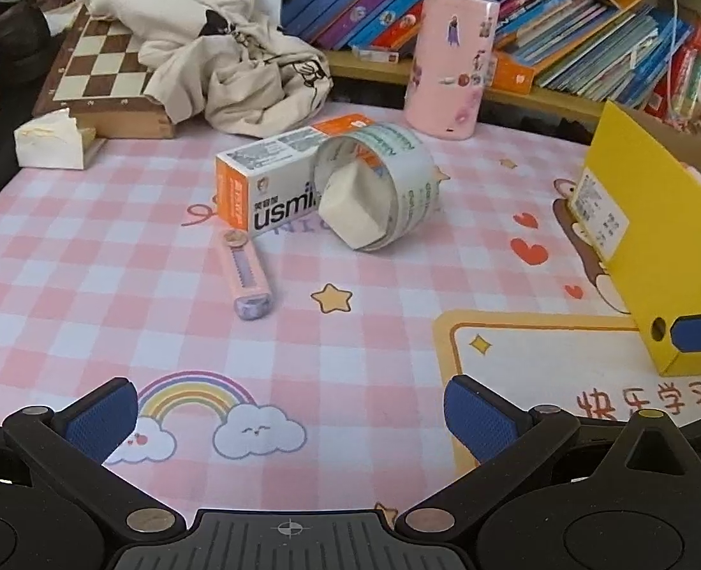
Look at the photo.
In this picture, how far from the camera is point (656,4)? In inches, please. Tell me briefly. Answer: Point (656,4) appears at a camera distance of 25.2 inches.
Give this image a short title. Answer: Gripper over a cluttered pink checked table
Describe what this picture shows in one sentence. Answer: A robot gripper faces a table with a pink checked cover holding an orange and white box, a roll of tape, a small pink cutter-like tool and other items, with a row of books behind.
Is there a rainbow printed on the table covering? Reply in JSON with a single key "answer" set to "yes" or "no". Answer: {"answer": "yes"}
